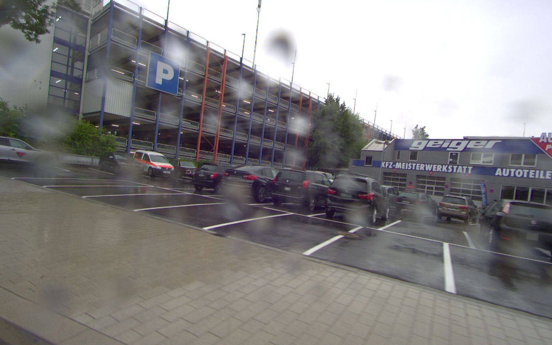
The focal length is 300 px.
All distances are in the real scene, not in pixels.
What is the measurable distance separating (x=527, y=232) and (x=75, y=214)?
38.0ft

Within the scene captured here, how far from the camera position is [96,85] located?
27.9 meters

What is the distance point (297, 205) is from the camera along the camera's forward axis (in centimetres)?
1436

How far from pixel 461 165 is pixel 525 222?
32.5 metres

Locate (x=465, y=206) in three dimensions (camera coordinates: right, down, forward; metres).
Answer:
(11.62, 1.99, 18.56)

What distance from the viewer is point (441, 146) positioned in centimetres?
4215

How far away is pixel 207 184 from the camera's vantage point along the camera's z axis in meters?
14.7

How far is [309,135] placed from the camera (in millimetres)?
51184

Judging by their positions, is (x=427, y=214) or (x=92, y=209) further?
(x=427, y=214)

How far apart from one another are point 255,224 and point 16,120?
69.0 feet

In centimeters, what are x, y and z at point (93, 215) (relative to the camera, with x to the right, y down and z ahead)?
(-421, 96, 687)

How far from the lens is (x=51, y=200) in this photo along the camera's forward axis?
7992 millimetres

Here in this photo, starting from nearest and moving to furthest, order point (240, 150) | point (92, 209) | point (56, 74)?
1. point (92, 209)
2. point (56, 74)
3. point (240, 150)

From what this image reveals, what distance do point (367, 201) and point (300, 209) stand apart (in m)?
3.21

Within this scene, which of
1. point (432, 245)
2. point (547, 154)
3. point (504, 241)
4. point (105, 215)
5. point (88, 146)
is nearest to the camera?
point (105, 215)

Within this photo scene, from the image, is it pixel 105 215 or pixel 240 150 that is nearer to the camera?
pixel 105 215

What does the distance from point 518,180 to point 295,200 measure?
3308cm

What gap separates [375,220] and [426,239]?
227cm

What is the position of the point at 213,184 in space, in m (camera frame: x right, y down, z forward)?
(-3.06, 0.58, 14.69)

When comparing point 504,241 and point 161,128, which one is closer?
point 504,241

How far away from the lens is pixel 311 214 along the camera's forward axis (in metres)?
12.2

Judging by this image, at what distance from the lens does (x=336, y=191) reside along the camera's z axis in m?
10.8

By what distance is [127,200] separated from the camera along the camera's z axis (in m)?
9.31
